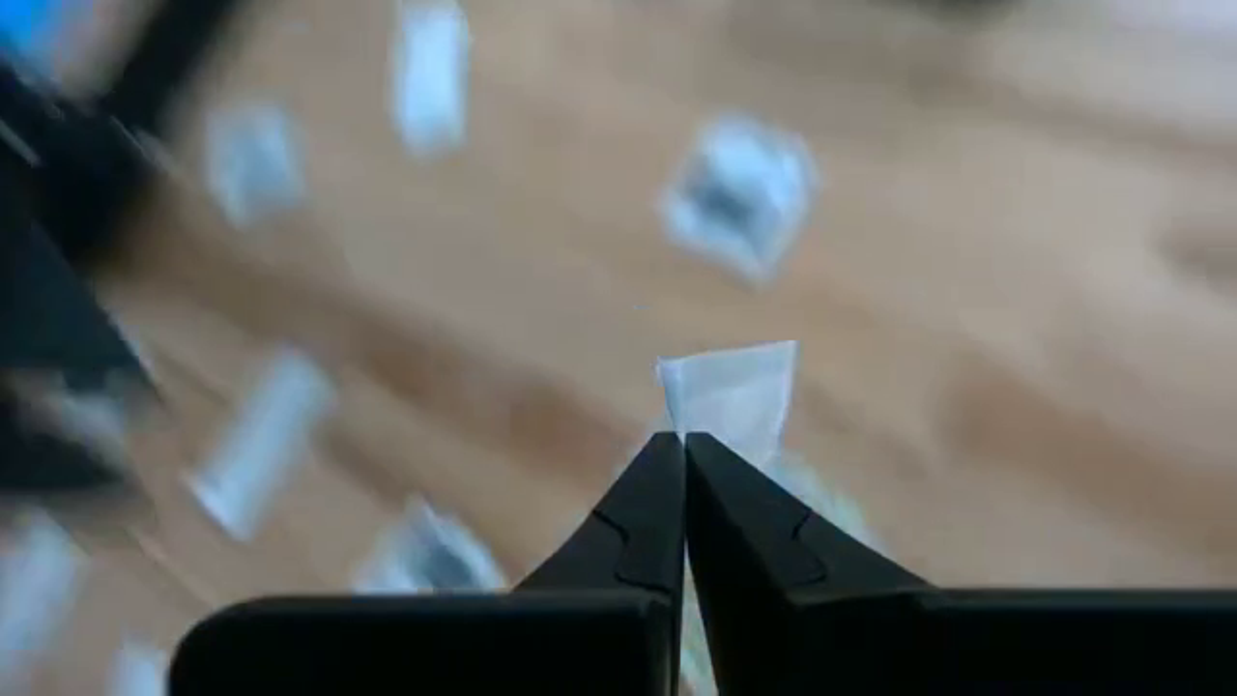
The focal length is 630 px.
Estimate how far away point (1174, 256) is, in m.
0.221
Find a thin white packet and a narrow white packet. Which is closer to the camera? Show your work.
Thin white packet: at (431, 557), depth ≈ 27.5 cm
Narrow white packet: at (259, 451), depth ≈ 31.6 cm
Comparison: 27.5 < 31.6
Answer: thin white packet
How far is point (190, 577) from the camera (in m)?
0.309
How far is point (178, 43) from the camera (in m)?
0.393
